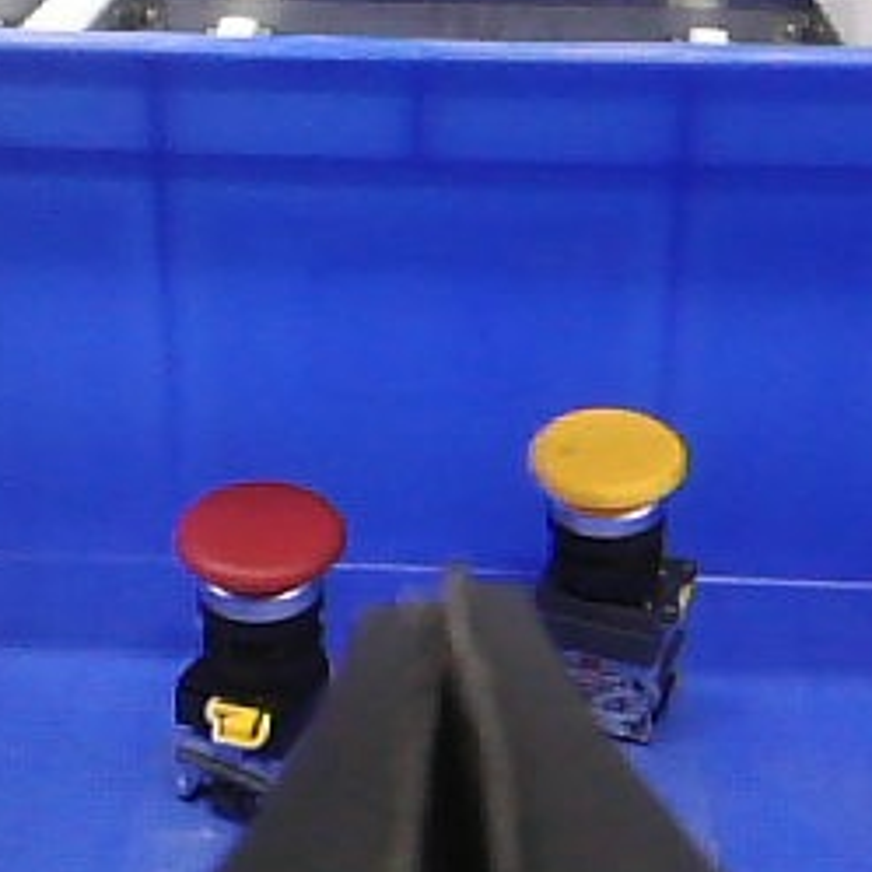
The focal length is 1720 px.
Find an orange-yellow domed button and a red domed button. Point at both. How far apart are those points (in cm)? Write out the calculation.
Orange-yellow domed button: at (607, 464), depth ≈ 41.6 cm
Red domed button: at (257, 537), depth ≈ 39.4 cm
Gap across the image ≈ 8.4 cm
Depth gap = 41.6 - 39.4 = 2.2 cm
Straight-line distance = √(gap across the image² + depth gap²) = √(8.4² + 2.2²) = 8.7 cm
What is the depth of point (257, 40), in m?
0.457
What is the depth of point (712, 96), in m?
0.447
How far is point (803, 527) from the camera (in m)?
0.495
